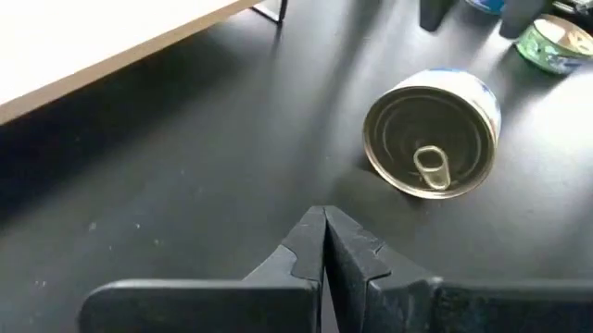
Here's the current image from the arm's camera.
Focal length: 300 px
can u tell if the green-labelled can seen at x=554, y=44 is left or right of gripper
right
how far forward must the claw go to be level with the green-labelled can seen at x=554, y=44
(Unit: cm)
30.2
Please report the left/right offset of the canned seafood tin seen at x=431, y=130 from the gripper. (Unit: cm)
right by 7.1
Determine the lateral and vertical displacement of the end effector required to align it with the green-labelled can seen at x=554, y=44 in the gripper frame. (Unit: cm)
right by 30.5 and up by 7.5
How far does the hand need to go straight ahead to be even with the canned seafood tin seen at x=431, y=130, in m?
0.083
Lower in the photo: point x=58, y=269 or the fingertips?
point x=58, y=269
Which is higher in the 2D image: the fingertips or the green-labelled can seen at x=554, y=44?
the green-labelled can seen at x=554, y=44
